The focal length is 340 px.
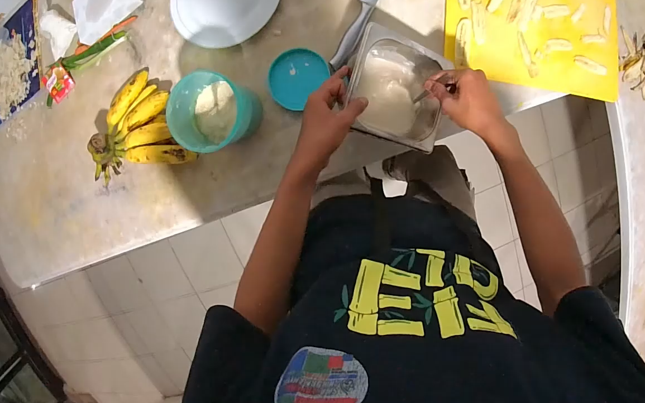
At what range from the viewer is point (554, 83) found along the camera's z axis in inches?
21.32

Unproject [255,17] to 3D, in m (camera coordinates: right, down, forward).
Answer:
(-0.128, -0.321, 0.540)

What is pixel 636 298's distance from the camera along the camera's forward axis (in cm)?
68.9

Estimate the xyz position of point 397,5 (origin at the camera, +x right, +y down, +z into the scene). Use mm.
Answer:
(131, -364, 550)

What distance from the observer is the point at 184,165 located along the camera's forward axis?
625 millimetres

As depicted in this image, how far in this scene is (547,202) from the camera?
14.35 inches

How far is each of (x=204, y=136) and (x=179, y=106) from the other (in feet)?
0.26

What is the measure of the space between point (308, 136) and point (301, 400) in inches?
12.14

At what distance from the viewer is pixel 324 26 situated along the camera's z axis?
1.842 ft

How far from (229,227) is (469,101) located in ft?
3.87

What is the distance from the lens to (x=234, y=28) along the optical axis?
0.54 m

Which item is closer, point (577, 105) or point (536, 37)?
point (536, 37)

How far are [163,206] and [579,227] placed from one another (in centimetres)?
168.2

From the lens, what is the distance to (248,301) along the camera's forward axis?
417 millimetres

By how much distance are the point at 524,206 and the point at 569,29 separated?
1.490 feet

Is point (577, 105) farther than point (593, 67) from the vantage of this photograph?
Yes

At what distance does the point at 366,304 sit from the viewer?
1.094ft

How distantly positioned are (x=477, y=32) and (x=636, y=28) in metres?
0.51

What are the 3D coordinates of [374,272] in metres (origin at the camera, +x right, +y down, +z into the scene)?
(0.054, 0.077, 0.358)

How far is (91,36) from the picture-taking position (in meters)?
0.52
